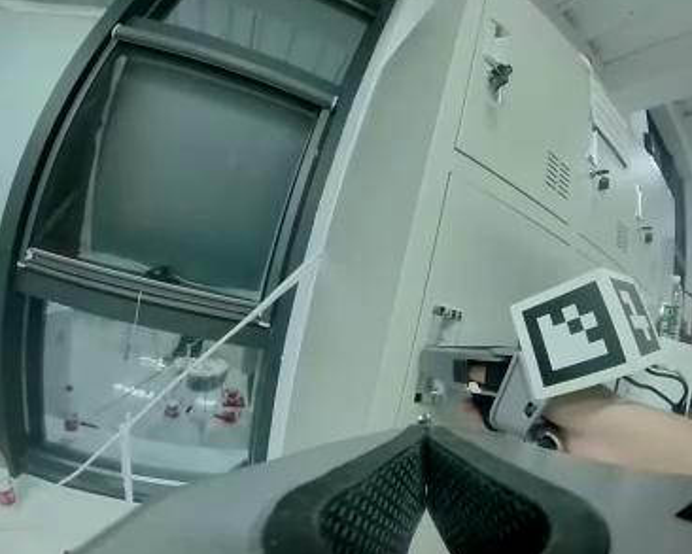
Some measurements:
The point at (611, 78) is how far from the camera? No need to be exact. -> 101 cm
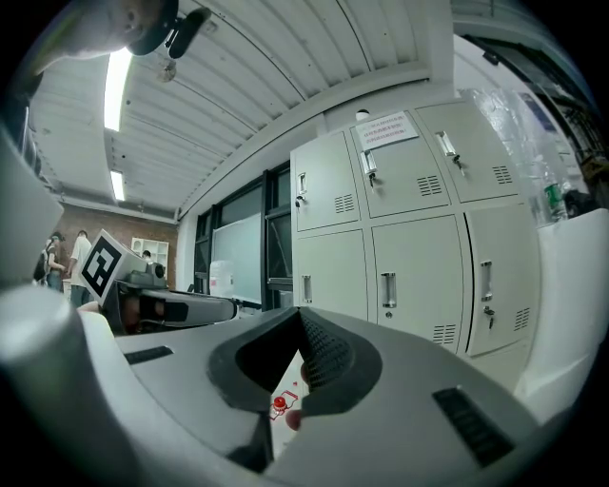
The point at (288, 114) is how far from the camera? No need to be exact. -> 133 cm
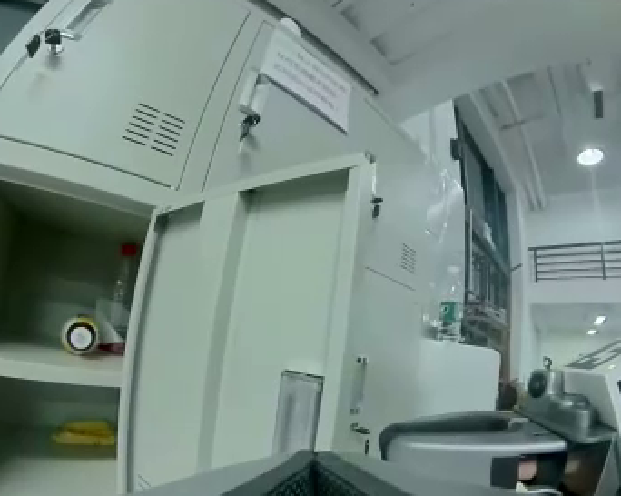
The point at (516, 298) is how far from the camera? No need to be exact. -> 429 cm
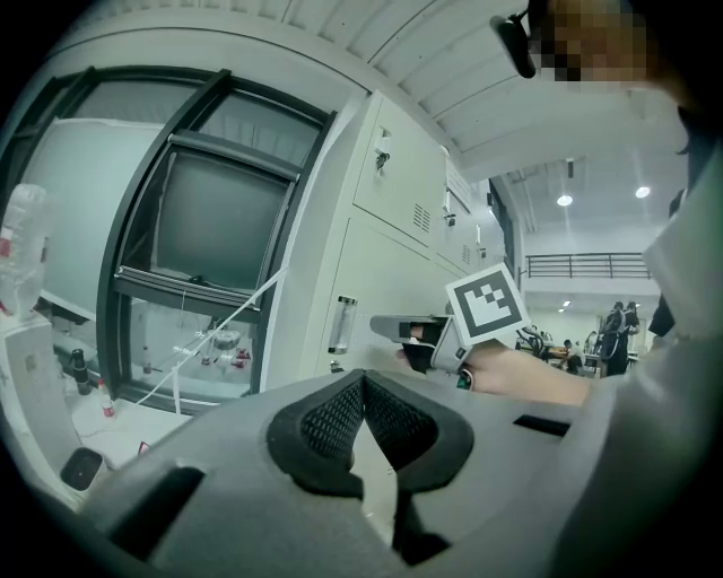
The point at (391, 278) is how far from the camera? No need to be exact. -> 37 cm
